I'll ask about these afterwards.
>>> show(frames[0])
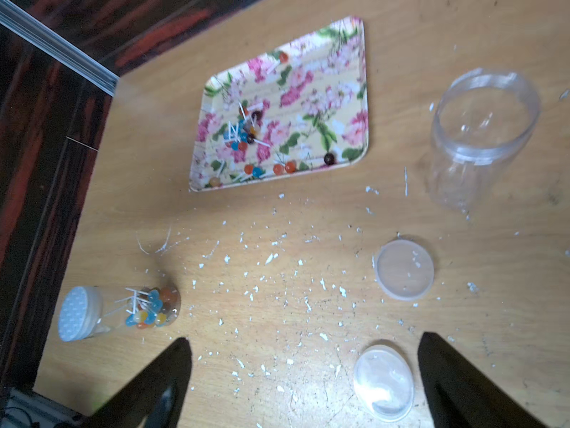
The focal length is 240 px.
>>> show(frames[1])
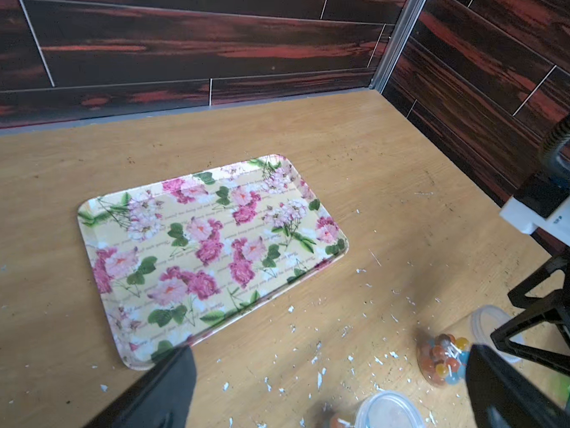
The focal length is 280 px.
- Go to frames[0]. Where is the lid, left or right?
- Right.
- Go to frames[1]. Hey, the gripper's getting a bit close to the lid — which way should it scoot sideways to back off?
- Left.
